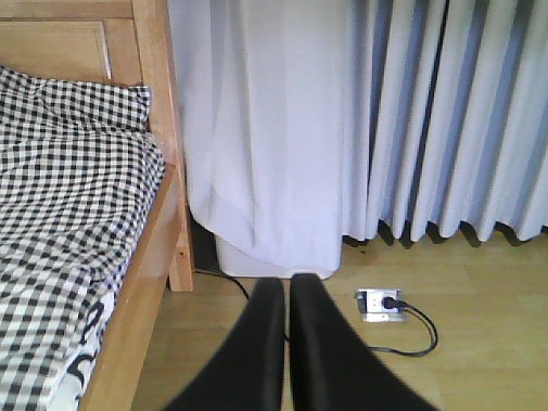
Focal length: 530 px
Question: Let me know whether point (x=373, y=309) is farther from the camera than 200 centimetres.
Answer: nope

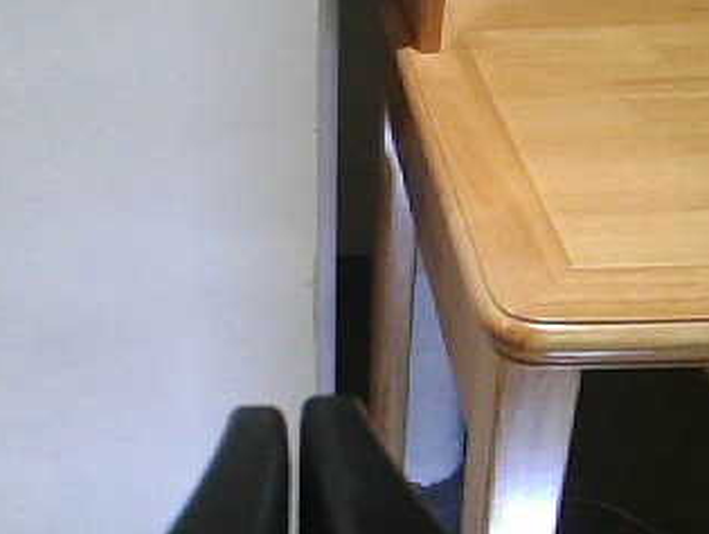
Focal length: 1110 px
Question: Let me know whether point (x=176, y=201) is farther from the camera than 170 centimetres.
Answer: nope

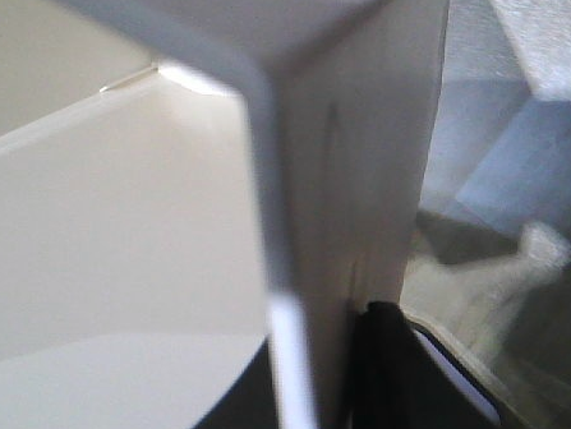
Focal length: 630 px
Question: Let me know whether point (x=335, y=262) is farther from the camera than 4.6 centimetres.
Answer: yep

